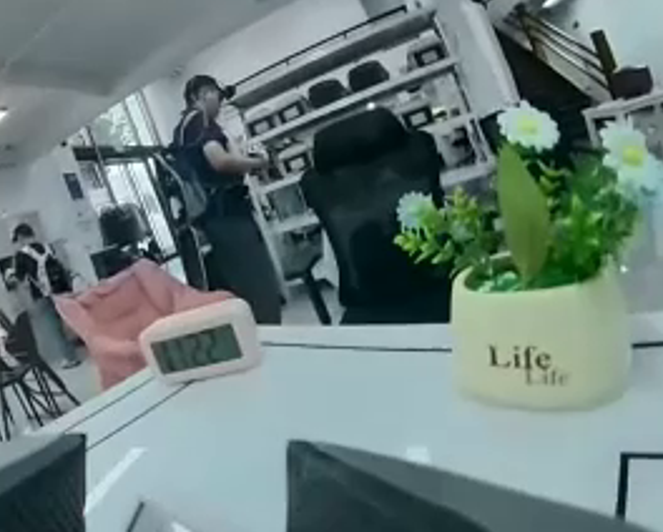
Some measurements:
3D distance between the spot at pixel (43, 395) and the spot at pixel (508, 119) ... 2.9 m
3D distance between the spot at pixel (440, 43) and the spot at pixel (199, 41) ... 2.2 m
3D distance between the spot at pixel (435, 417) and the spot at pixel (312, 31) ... 4.4 m
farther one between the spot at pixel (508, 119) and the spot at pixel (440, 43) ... the spot at pixel (440, 43)
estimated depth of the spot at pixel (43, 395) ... 2.0 m
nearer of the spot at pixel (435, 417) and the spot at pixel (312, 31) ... the spot at pixel (435, 417)
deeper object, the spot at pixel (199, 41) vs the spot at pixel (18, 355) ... the spot at pixel (199, 41)
